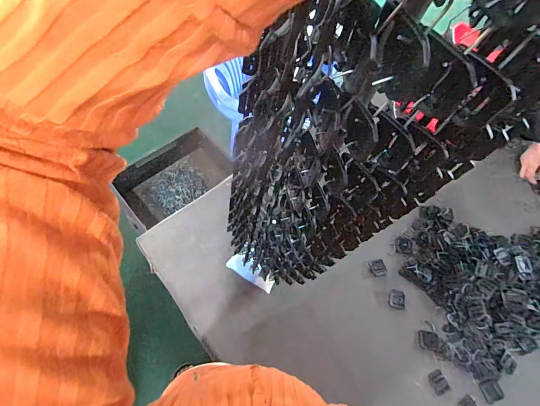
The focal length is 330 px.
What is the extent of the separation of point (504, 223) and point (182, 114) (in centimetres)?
101.9

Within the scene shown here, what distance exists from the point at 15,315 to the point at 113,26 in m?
0.086

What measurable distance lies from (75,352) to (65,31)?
0.318 feet

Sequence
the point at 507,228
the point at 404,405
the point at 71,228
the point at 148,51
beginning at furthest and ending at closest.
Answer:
the point at 507,228 → the point at 404,405 → the point at 71,228 → the point at 148,51

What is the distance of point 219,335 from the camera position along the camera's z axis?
75.0 centimetres

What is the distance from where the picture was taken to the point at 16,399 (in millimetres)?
91

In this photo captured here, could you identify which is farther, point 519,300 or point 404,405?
point 519,300

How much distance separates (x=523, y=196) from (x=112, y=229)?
1.183 metres

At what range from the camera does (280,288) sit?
0.794 metres

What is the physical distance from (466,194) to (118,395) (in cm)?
106.7

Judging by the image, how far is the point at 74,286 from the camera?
0.109 meters

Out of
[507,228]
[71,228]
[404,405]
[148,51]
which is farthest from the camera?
[507,228]

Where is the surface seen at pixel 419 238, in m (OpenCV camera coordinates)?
(0.396, 0.092, 0.895)

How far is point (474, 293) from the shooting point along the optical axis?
2.733 ft

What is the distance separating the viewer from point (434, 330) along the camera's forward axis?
2.629 ft

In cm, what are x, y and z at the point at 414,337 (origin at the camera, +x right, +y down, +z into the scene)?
(33.5, 31.1, 79.6)

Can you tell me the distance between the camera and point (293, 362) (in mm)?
728

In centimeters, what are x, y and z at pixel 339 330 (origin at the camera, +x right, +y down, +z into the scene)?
(15.4, 28.2, 75.6)

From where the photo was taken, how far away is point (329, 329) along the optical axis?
0.748 m

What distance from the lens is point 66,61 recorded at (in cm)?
9.3

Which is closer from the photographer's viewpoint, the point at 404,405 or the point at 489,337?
the point at 404,405

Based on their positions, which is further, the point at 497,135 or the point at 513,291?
the point at 513,291

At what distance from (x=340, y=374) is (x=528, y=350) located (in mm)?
453
